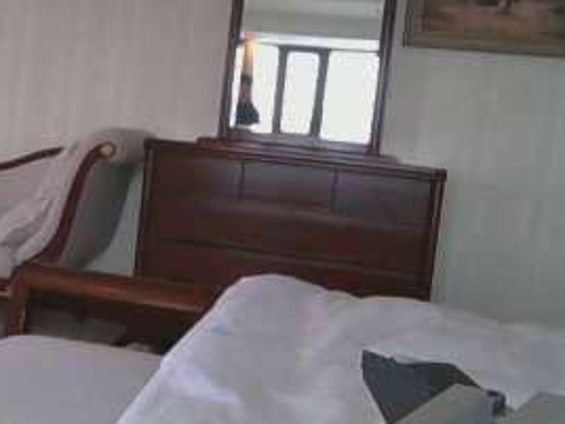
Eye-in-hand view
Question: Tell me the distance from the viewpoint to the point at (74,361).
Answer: Close to 160 centimetres.

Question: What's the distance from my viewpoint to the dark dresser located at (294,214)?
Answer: 324 centimetres, roughly.

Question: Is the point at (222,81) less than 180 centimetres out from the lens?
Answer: no

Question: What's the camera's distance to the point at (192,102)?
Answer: The point at (192,102) sits about 367 centimetres away.

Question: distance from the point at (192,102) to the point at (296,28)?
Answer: That's roughly 55 centimetres.

